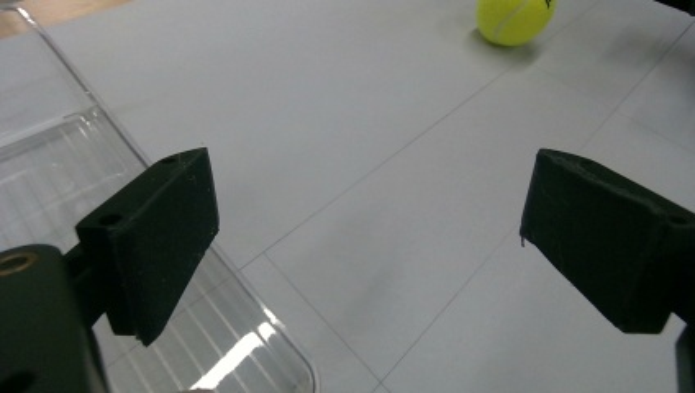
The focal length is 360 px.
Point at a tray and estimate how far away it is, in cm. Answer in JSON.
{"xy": [49, 164], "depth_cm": 21.3}
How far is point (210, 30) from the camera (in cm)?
31.8
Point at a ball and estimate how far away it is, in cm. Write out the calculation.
Location: (512, 18)
Endpoints: (476, 23), (546, 23)
Size in the image = 546 - 476 = 70 px
True size ≈ 6.0 cm
Depth = focal length × true size / size in the image = 360 × 6.0 / 70 = 30.9 cm
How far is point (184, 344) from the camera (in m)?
0.16
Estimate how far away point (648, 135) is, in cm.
29.2
